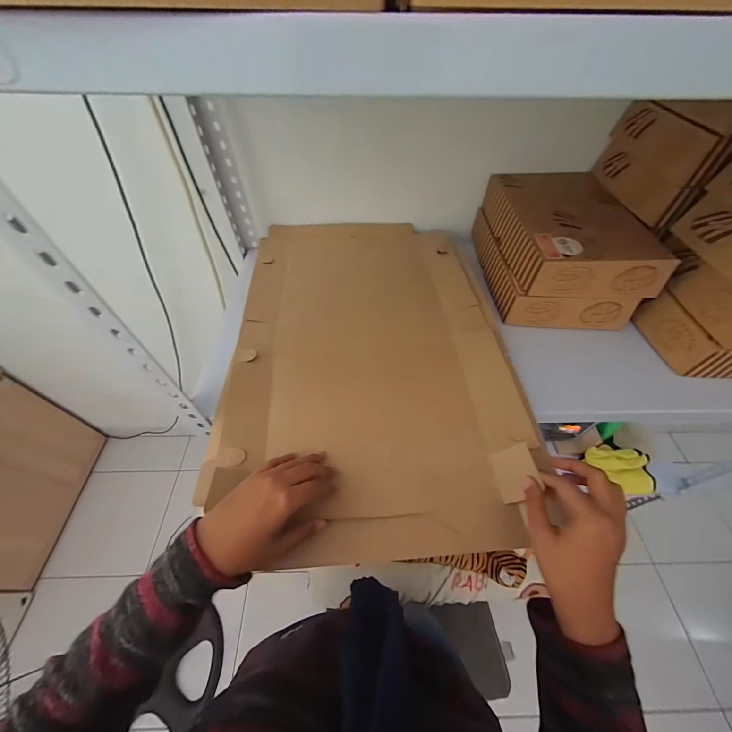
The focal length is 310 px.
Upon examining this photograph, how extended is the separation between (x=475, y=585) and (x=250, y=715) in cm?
87.3

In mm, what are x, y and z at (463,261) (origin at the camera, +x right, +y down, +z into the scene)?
(183, -196, 583)

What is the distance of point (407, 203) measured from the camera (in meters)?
0.661

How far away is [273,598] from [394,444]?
112.8cm

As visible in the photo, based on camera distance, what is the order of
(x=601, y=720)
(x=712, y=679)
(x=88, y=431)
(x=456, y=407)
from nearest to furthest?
(x=601, y=720)
(x=456, y=407)
(x=712, y=679)
(x=88, y=431)

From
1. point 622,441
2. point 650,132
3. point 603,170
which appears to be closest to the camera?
point 650,132

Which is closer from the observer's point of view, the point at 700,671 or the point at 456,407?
the point at 456,407

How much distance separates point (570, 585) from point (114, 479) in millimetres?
1790

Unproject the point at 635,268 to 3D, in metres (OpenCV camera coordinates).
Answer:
(0.368, -0.133, 0.422)

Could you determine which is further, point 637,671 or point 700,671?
point 637,671

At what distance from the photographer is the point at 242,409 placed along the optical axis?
0.397 m

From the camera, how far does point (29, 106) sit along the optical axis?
407mm

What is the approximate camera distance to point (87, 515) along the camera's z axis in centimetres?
134.0

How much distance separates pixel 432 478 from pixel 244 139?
0.620m

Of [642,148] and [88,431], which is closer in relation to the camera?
[642,148]

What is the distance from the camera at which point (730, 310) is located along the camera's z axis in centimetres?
39.1

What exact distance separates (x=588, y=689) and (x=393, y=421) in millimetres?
291

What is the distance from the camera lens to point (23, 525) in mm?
1160

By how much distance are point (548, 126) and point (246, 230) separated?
22.99 inches

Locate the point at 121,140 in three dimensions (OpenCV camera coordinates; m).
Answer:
(-0.412, -0.378, 0.521)

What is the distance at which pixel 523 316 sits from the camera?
0.491 m

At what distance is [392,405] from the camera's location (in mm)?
436

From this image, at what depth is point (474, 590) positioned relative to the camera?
876mm
